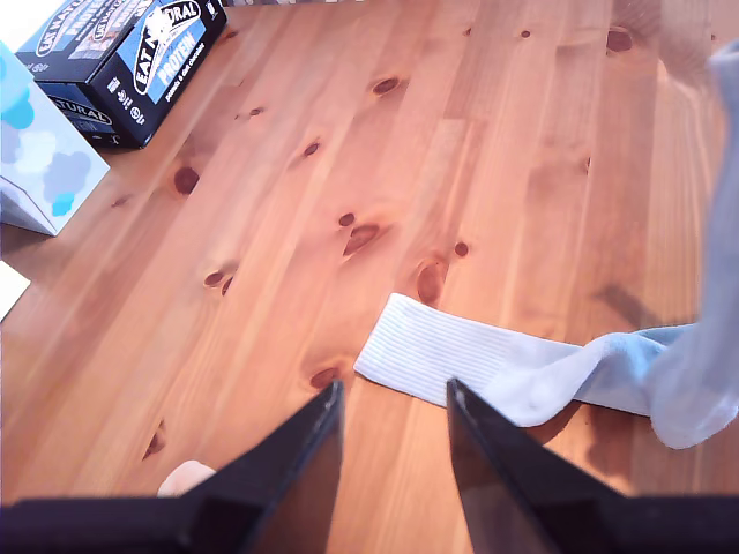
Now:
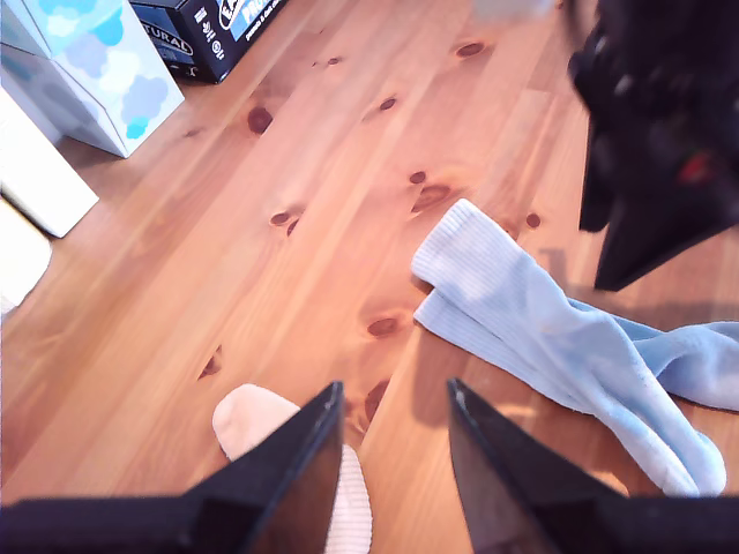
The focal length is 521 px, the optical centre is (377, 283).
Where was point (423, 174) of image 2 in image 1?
[351, 216]
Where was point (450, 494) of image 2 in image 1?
[406, 545]
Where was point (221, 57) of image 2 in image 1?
[141, 122]
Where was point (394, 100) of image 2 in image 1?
[317, 145]
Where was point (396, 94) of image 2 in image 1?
[319, 138]
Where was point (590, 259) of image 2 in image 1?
[519, 280]
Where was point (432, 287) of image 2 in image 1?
[371, 331]
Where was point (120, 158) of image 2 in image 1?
[49, 237]
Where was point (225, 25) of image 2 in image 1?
[142, 91]
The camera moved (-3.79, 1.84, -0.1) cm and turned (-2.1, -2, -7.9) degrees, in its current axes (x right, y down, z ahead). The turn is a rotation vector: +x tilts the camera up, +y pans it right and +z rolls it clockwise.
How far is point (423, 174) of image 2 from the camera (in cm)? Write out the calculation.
Match in image 1: (351, 216)
Lens distortion: small
With the camera's turn undone = (351, 216) rotated by (2.1, 2, 7.9) degrees = (380, 195)
Parallax in x = 380 − 423 = -43 px
Pixels from centre = 380 − 377 = 3 px
Depth = (focal length × move right − pixels from centre × move ahead) ÷ parallax = (521 × (-3.79) − 3 × (-0.1)) ÷ (-43) = (-1974.59 − (-0.3)) ÷ (-43) = -1974.29 ÷ (-43) = 45.9 cm
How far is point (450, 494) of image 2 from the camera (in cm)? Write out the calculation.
Match in image 1: (406, 545)
Lens distortion: small
With the camera's turn undone = (406, 545) rotated by (2.1, 2, 7.9) degrees = (389, 525)
Parallax in x = 389 − 450 = -61 px
Pixels from centre = 389 − 377 = 12 px
Depth = (focal length × move right − pixels from centre × move ahead) ÷ parallax = (521 × (-3.79) − 12 × (-0.1)) ÷ (-61) = (-1974.59 − (-1.2)) ÷ (-61) = -1973.39 ÷ (-61) = 32.4 cm
